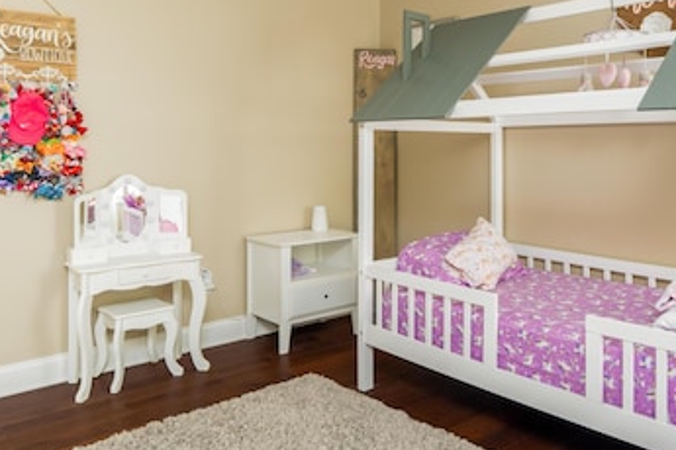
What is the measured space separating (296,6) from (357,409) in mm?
2586

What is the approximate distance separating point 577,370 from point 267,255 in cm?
207

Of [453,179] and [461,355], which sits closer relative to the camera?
[461,355]

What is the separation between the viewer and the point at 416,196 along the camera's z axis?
424cm

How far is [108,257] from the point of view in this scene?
10.9 ft

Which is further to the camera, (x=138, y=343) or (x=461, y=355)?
(x=138, y=343)

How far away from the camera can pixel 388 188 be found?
4328 millimetres

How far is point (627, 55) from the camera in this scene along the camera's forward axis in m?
2.90

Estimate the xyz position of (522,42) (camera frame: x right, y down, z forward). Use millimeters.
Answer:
(1076, -1068, 3392)

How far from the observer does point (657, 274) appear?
2818mm

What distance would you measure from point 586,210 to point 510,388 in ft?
3.89

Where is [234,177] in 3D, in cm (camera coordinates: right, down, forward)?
(-63, -31, 390)

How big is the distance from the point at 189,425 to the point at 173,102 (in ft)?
5.87

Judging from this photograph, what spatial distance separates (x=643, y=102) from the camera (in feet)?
5.99

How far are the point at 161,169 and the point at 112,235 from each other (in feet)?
1.57

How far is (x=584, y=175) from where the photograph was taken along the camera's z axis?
3.15 metres

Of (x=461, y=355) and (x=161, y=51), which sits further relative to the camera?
(x=161, y=51)

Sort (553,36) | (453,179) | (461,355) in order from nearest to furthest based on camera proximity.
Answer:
(461,355)
(553,36)
(453,179)

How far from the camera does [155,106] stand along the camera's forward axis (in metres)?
3.55

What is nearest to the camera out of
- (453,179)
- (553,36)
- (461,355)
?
(461,355)

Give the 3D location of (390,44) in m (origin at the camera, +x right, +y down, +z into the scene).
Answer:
(0.39, -1.34, 4.38)

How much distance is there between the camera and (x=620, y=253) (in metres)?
3.04

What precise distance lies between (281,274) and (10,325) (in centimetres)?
136
